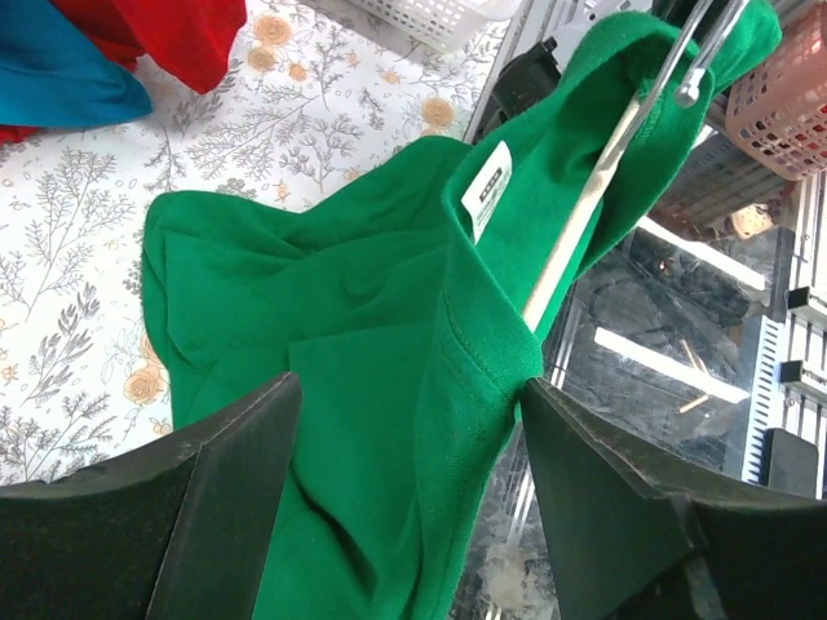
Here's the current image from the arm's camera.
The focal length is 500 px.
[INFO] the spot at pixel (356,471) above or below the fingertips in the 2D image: below
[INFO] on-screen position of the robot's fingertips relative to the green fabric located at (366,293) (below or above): below
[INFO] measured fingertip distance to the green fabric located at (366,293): 33cm
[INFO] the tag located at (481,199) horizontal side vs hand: right
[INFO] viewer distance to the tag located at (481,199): 19cm
